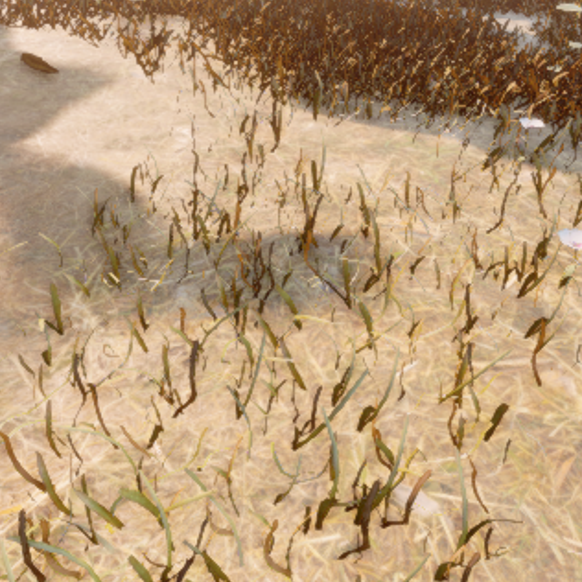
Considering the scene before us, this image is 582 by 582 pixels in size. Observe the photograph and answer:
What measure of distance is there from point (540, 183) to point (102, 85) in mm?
4096

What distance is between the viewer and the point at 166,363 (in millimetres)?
2772

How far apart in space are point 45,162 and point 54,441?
2.63 metres

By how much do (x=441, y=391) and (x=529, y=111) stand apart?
11.3 ft

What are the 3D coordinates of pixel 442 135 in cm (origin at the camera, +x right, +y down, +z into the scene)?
(135, -142, 529)

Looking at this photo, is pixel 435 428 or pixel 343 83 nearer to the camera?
pixel 435 428

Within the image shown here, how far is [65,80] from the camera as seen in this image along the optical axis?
5612mm

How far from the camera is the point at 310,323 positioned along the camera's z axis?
3.36 m

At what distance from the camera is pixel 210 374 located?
3.06m

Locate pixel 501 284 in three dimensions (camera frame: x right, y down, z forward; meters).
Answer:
(1.26, -0.06, 3.65)

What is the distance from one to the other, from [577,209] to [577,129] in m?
1.19

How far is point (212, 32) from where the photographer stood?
734 cm

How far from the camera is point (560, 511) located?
2.50 metres

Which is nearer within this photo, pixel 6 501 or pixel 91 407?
pixel 6 501

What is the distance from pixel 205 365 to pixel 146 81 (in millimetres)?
3888

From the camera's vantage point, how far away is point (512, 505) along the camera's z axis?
8.23 feet

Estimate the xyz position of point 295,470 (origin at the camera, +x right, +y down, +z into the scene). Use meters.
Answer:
(0.01, 0.76, 2.61)

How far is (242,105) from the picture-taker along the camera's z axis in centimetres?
553

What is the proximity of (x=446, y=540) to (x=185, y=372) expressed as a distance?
143 cm

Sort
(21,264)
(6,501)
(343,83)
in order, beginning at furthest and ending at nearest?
(343,83) > (21,264) > (6,501)

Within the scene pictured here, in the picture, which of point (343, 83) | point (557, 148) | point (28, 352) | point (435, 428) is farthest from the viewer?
point (343, 83)

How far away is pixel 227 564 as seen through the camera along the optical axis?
227 cm

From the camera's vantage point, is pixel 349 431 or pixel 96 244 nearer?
pixel 349 431
